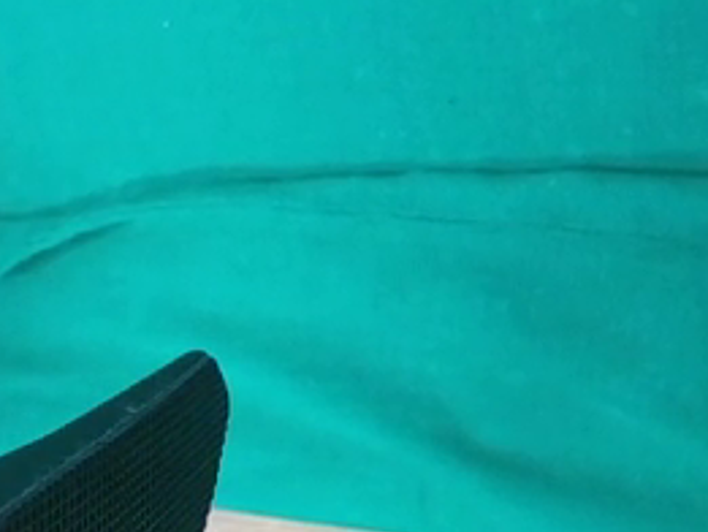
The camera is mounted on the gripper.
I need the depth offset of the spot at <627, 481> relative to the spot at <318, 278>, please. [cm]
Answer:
-4.4 centimeters.
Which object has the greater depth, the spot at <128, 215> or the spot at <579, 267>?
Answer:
It would be the spot at <128, 215>.
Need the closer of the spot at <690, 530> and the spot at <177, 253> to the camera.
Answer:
The spot at <690, 530> is closer.
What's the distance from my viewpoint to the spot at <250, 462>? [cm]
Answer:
I'd say 32.7 centimeters.
